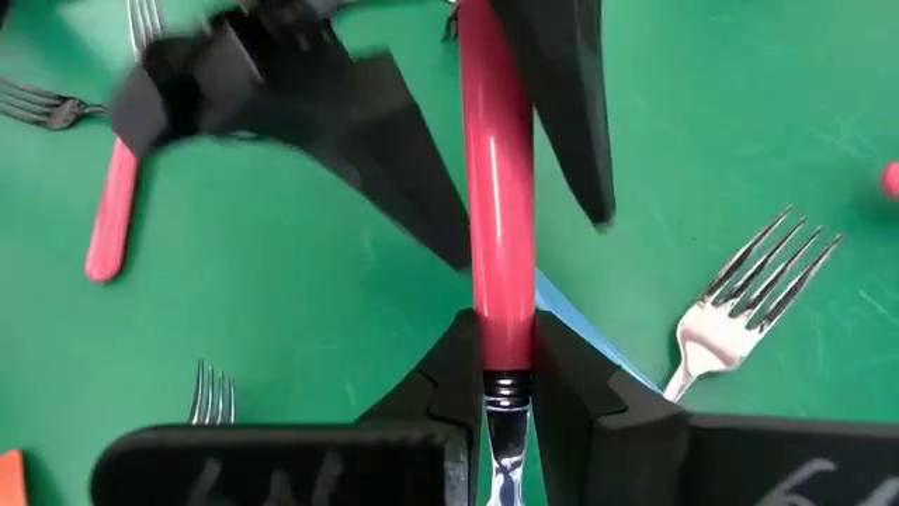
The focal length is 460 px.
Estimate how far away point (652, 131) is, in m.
0.220
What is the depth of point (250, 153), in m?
0.262
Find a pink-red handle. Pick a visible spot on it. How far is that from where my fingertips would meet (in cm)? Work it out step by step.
Where the fingertips would meet: pixel (500, 332), depth ≈ 10.9 cm
Pink-red handle: pixel (495, 99), depth ≈ 9.9 cm
Ahead = object depth - fingertip depth = 9.9 - 10.9 = -1.0 cm
Right of the fingertips ≈ -0.2 cm
Down from the fingertips ≈ -5.2 cm
Straight-line distance = sqrt(ahead^2 + right^2 + down^2) = sqrt((-1.0)^2 + (-0.2)^2 + (-5.2)^2) = 5.3 cm
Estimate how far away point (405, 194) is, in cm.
12.3
